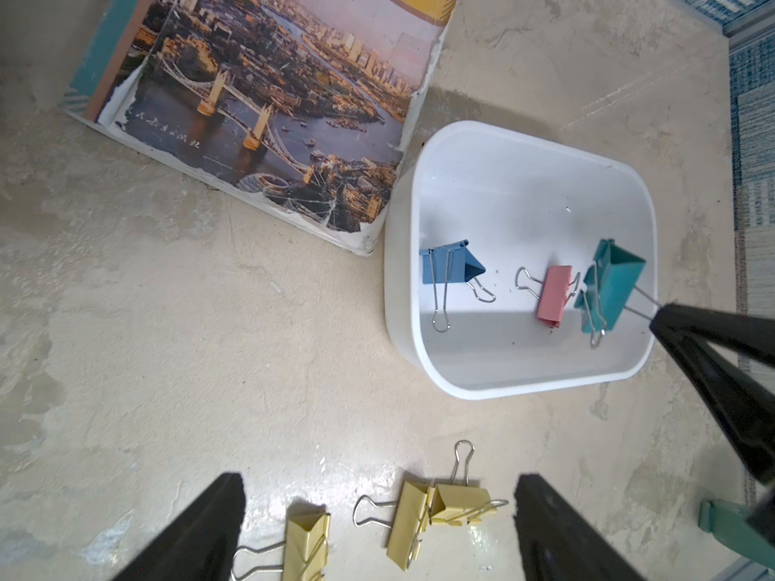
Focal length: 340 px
Counting only the direction the gripper points, the book near (x=268, y=96) is ahead of the jaw tips by 6.9 inches.
Compared with the jaws, the book near (x=268, y=96) is off to the left.
